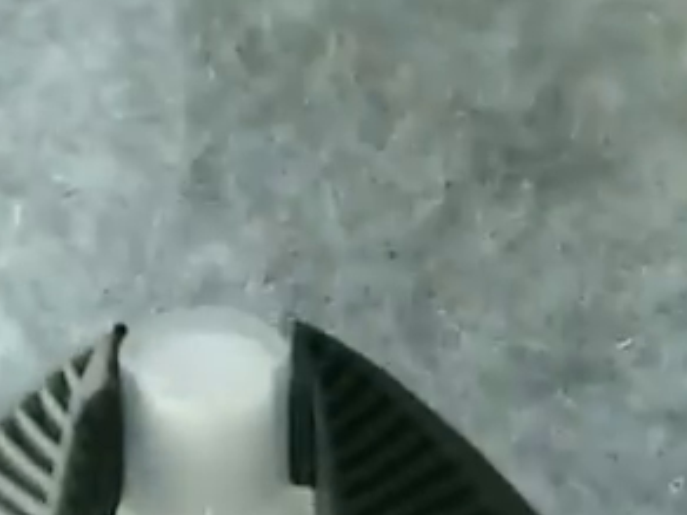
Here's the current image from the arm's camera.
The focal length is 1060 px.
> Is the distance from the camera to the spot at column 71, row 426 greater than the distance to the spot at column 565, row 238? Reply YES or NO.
NO
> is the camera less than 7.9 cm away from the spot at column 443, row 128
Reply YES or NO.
NO
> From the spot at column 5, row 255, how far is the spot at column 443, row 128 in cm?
8.3 cm
